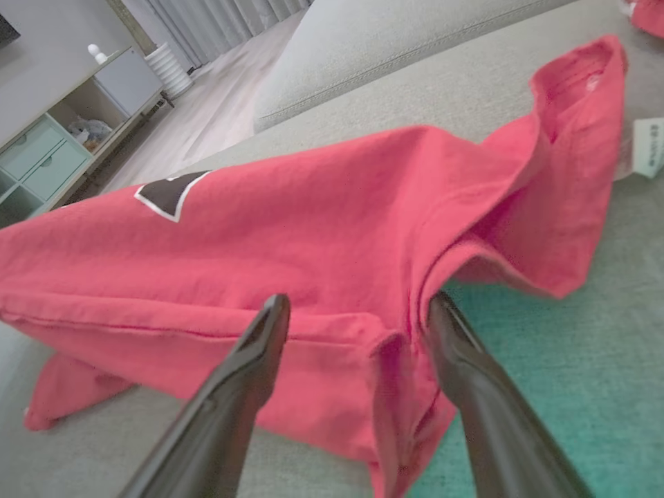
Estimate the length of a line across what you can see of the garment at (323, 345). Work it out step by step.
Real size ~ 12.8 cm
Endpoints: (265, 159), (359, 459)
Size in pixels = sqrt((359 - 265)**2 + (459 - 159)**2) = 314 px
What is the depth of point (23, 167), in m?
1.685
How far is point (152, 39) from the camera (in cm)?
280.7
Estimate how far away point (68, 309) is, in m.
0.164
